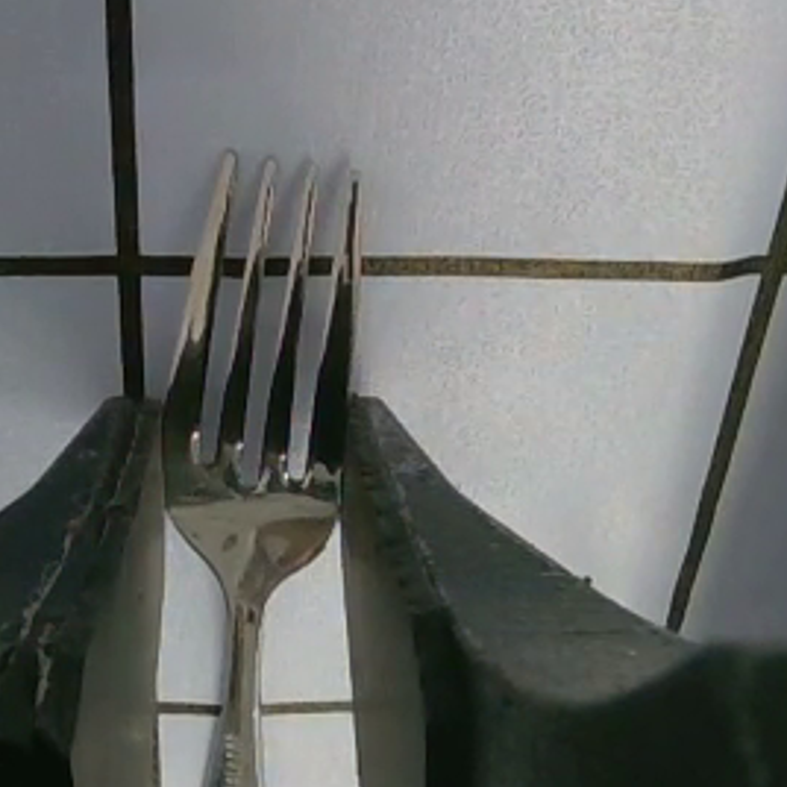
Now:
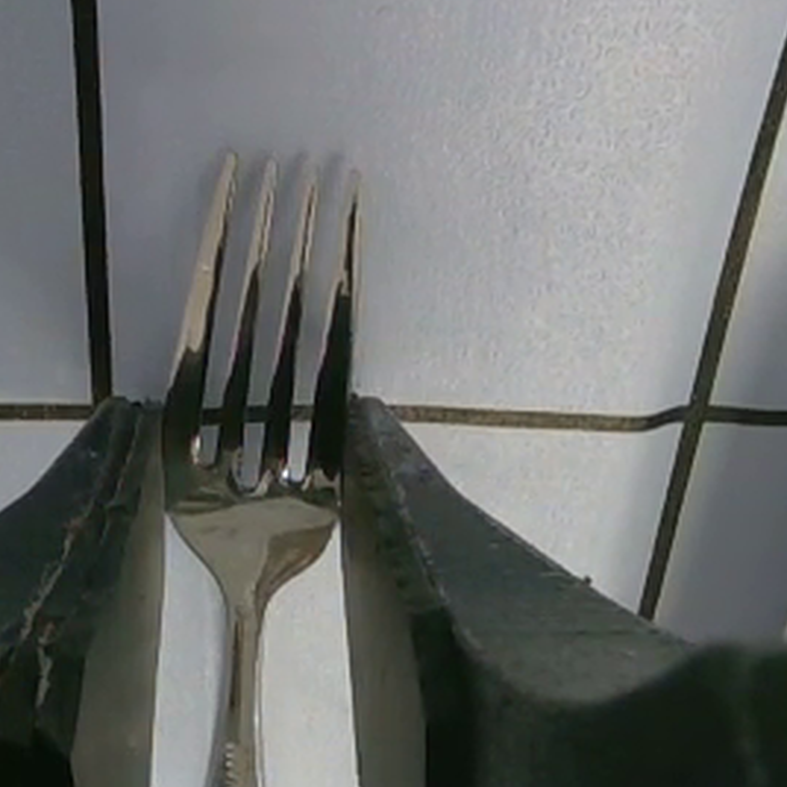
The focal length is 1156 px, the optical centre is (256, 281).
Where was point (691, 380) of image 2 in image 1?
[770, 229]
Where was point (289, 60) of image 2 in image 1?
out of view
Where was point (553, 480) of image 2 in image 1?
[618, 340]
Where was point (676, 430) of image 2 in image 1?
[753, 283]
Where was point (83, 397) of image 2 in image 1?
[108, 247]
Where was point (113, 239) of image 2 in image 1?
[141, 61]
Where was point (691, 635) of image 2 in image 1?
[759, 515]
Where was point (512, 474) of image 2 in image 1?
[574, 333]
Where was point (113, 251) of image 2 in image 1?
[141, 74]
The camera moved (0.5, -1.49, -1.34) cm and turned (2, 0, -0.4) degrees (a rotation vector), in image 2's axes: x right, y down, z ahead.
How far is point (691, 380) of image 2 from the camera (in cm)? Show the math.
Match in image 1: (770, 229)
Lens distortion: small
Without the rotation = (770, 229) rotated by (-2, 0, 0.4) degrees = (770, 273)
Parallax in y = 273 − 380 = -107 px
Pixels from centre = 273 − 281 = -8 px
Depth = (focal length × move down − pixels from centre × move ahead) ÷ parallax = (1156 × (-1.49) − (-8) × (-1.34)) ÷ (-107) = (-1722.44 − 10.72) ÷ (-107) = -1733.16 ÷ (-107) = 16.2 cm
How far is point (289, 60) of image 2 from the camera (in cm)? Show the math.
Match in image 1: out of view, so can't triangulate
Estimated depth ≈ 13.2 cm
